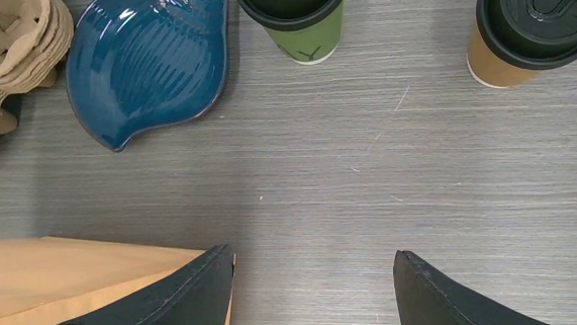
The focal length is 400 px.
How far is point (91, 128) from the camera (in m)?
0.380
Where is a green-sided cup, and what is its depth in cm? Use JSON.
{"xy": [295, 2], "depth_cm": 26.9}
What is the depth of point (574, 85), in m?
0.361
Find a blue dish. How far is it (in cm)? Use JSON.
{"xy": [148, 63], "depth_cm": 39.1}
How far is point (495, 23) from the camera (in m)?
0.278
